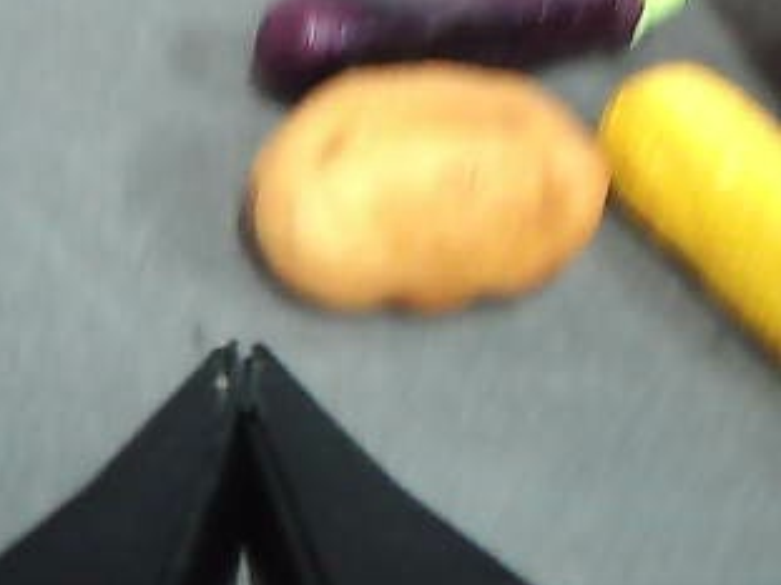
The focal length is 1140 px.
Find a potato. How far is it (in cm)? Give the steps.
Location: (428, 184)
Edges: (247, 187), (608, 187)
Span in the image = 608 - 247 = 361 px
Real span: about 9.2 cm
Distance from the camera = focal length * real span / span in the image = 1140 * 9.2 / 361 = 29.1 cm
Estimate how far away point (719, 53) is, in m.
0.444
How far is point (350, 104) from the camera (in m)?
0.287
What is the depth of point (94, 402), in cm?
26.5
